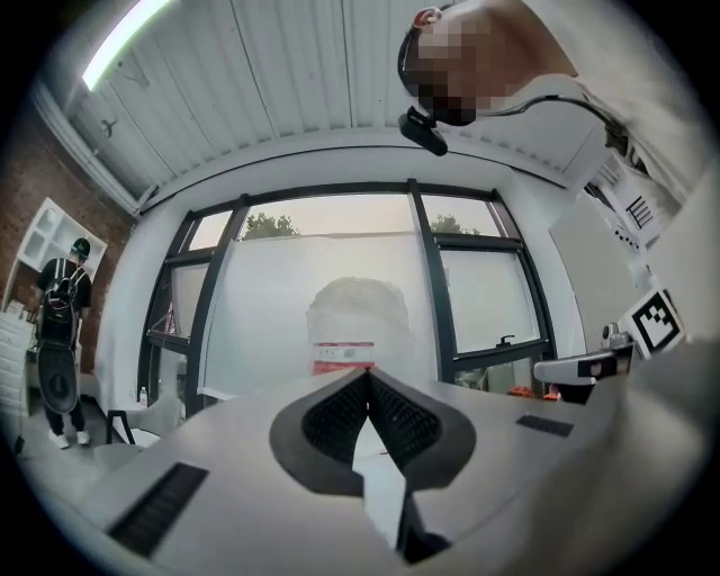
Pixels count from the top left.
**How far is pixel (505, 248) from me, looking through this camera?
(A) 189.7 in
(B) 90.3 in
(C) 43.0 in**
(C) 43.0 in

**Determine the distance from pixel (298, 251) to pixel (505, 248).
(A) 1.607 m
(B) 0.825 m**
(A) 1.607 m

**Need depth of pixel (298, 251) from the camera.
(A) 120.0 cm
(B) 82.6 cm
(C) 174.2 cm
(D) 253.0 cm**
(A) 120.0 cm

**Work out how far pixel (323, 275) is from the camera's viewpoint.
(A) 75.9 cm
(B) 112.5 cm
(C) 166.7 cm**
(B) 112.5 cm

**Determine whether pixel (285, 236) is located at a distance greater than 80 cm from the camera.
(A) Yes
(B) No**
(A) Yes

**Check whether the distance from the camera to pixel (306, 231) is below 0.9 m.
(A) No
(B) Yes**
(A) No

